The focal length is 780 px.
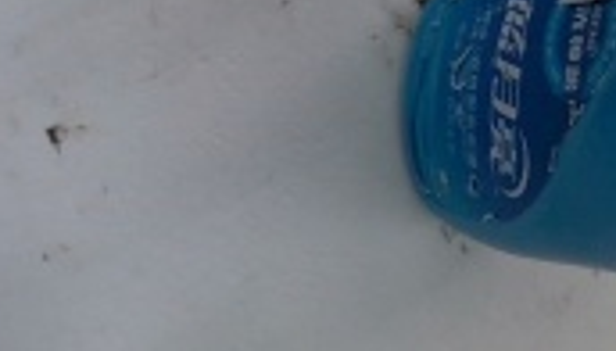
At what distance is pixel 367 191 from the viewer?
11.14 inches

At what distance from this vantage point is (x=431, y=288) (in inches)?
11.53

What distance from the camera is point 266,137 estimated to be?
0.895 ft

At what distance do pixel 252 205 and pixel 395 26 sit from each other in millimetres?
79

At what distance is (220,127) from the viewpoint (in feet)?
0.882

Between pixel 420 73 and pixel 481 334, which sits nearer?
pixel 420 73

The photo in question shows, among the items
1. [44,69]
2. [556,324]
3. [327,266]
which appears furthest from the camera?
[556,324]

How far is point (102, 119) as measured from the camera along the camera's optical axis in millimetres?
260

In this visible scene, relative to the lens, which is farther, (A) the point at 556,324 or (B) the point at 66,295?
(A) the point at 556,324

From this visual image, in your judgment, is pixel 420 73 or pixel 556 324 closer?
pixel 420 73

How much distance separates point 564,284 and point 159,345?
0.500 ft

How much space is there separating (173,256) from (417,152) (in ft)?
0.299

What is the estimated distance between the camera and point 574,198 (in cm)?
18.3

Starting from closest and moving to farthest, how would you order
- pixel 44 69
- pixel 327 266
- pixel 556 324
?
pixel 44 69, pixel 327 266, pixel 556 324

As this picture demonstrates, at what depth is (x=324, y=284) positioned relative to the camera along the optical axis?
0.931 feet

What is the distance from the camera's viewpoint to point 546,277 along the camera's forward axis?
302 mm

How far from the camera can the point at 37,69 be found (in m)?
0.253

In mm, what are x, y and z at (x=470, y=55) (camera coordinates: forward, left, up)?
(229, -45, 33)

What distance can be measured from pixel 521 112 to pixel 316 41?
91mm

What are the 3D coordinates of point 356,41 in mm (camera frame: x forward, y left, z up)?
(276, -16, 46)

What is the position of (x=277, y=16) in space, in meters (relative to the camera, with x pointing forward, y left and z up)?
(0.269, 0.011, 0.054)

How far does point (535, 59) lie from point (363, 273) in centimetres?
11.5

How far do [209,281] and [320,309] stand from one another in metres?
0.042
